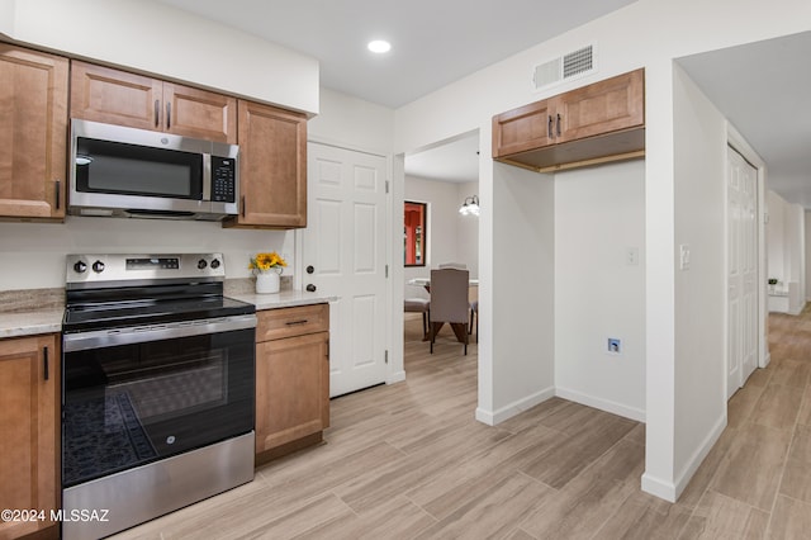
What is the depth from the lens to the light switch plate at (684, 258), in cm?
212.5
